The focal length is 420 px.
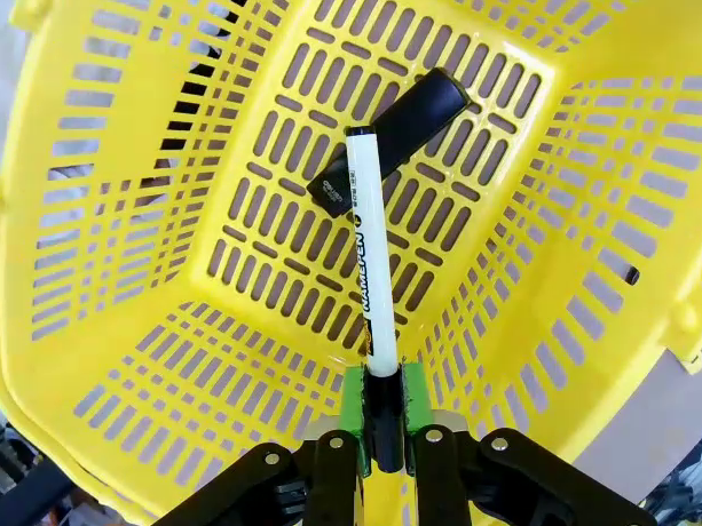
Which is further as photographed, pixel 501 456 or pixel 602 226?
pixel 602 226

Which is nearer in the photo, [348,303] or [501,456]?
[501,456]

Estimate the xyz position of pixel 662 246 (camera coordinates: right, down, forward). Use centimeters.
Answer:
(10.6, -0.6, 11.3)

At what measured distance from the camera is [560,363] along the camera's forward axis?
14.4cm

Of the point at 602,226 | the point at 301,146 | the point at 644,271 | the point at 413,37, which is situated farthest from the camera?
the point at 301,146

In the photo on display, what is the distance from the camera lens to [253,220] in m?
0.305

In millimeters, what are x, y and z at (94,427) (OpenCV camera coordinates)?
(-145, 92, 189)

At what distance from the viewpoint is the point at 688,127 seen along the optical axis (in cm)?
11.3

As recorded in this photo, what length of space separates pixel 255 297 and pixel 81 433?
0.172 m

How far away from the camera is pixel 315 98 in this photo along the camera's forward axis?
10.67 inches

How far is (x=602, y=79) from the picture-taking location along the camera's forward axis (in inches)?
7.48

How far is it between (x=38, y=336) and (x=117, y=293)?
6.6 centimetres

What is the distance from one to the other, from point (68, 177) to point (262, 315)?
19.4 centimetres

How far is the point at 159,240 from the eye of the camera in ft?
0.856

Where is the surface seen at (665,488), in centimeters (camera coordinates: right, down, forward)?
(52.0, 37.2, 46.3)

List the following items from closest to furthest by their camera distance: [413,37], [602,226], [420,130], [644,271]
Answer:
[644,271] → [602,226] → [420,130] → [413,37]

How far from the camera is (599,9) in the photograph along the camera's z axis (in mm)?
150

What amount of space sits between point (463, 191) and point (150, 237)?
21.2 centimetres

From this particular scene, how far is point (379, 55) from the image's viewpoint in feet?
0.834

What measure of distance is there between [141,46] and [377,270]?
14.8 centimetres

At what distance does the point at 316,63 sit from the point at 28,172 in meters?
0.199

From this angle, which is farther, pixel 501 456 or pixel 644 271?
pixel 644 271

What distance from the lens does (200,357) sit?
10.64 inches
